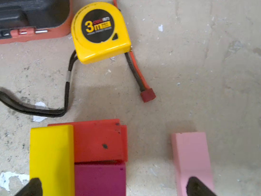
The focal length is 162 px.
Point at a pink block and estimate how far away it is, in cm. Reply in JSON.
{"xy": [190, 159], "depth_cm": 15.2}
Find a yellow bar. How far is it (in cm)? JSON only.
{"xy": [51, 171], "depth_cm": 11.3}
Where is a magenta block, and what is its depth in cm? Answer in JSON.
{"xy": [100, 185], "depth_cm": 12.2}
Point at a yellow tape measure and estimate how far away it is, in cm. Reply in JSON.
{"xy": [100, 32], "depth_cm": 16.7}
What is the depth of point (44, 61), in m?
0.19
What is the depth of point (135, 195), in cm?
16.0
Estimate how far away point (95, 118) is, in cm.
17.6
